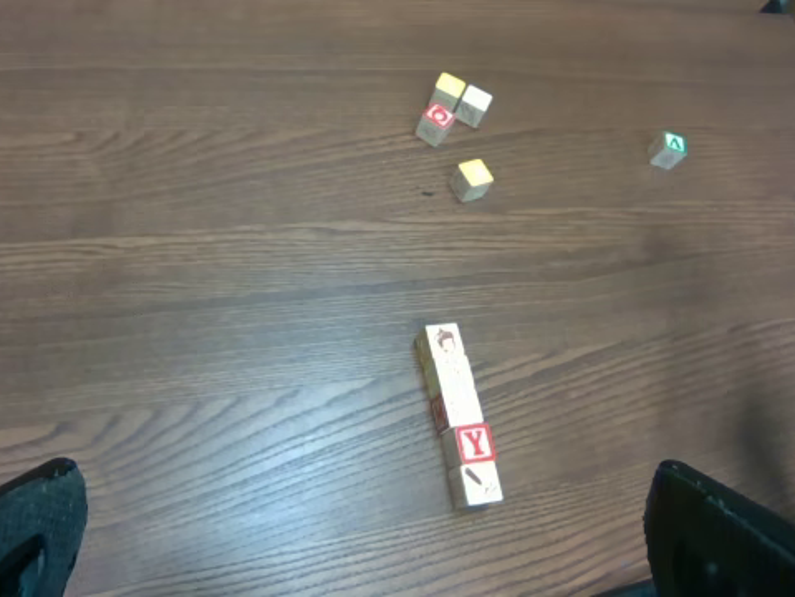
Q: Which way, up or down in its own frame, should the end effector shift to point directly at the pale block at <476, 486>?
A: down
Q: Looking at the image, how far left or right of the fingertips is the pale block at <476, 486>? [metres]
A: 0.091 to the right
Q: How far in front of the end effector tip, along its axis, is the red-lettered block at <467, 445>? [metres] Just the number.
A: 0.265
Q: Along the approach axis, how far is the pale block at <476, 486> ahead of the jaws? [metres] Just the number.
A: 0.241
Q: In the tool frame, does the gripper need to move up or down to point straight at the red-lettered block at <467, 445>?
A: down
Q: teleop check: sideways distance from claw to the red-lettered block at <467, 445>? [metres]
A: 0.087 to the right
